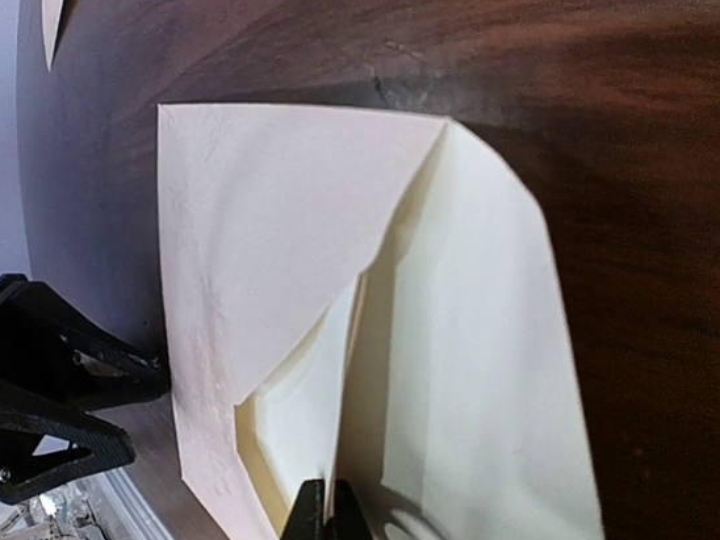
Aligning the claw with the envelope located at (x=368, y=331) in the gripper frame takes 1 centimeter right and 4 centimeters up.
